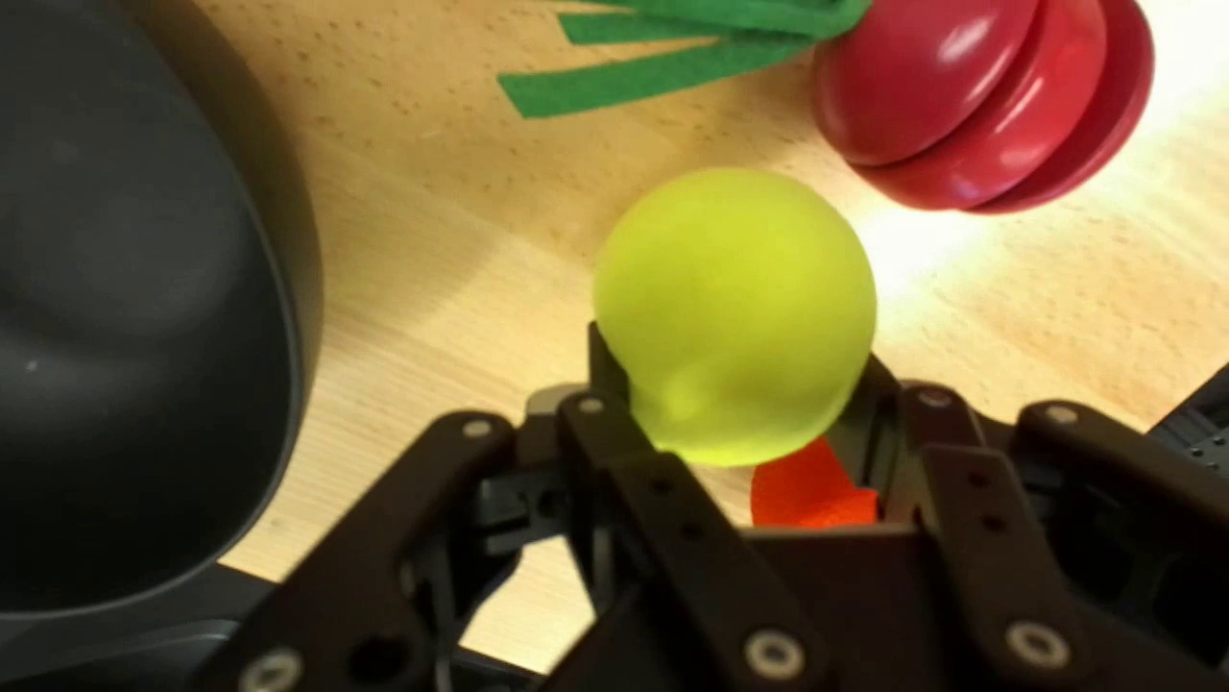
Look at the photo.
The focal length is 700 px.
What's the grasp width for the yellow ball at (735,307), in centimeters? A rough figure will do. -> Somewhere near 5 cm.
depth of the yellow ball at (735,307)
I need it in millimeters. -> 135 mm or so.
